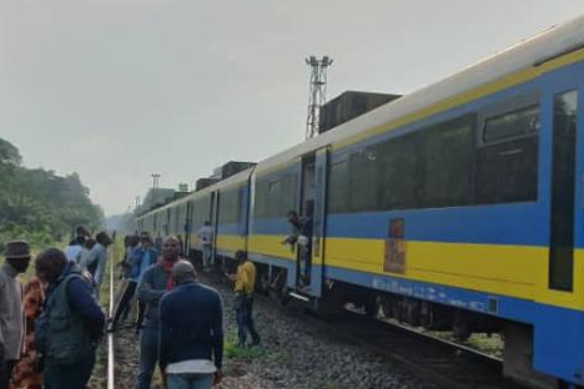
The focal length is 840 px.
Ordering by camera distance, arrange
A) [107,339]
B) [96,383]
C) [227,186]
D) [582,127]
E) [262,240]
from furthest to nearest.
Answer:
[227,186] > [262,240] > [107,339] > [96,383] > [582,127]

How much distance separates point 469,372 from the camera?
9.65 m

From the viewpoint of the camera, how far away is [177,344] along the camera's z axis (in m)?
6.11

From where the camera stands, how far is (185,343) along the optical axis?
20.0 feet

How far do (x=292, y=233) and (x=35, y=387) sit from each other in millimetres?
7886

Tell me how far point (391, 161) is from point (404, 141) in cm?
51

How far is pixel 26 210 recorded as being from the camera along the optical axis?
6636cm

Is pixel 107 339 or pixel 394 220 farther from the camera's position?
pixel 107 339

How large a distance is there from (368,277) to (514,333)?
373 cm

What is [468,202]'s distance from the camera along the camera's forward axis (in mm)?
7900

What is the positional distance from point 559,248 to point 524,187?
84 centimetres

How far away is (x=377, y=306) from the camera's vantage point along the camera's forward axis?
13.4 m

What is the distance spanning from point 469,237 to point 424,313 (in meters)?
2.20

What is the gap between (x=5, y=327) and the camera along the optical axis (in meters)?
6.24

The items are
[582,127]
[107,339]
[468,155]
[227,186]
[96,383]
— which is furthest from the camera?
[227,186]

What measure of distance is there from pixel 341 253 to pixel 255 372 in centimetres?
254

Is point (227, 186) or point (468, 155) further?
point (227, 186)

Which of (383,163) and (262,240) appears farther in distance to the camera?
(262,240)

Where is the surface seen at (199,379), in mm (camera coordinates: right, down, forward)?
(-671, 1342, 6180)

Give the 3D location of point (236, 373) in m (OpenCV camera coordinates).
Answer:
(-0.68, 2.20, 10.45)

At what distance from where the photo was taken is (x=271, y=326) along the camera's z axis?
1484cm

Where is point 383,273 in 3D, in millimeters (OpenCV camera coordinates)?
(1132, 976, 10386)

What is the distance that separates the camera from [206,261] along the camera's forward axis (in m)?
28.2
